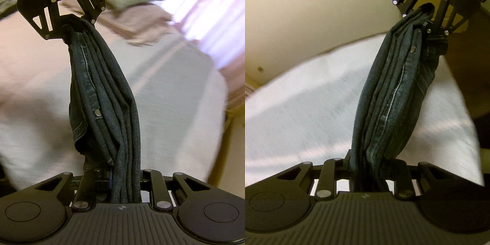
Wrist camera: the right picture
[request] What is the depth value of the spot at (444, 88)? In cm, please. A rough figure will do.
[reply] 45 cm, roughly.
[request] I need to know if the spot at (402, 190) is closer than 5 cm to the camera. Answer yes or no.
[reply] No
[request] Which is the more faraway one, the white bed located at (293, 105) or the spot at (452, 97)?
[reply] The more distant is the white bed located at (293, 105).
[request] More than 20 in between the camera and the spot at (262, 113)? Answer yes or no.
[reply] Yes
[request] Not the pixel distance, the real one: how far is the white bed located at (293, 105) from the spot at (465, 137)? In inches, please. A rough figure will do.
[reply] Around 30 in.
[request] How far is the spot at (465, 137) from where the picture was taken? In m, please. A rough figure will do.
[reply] The spot at (465, 137) sits about 0.39 m away.
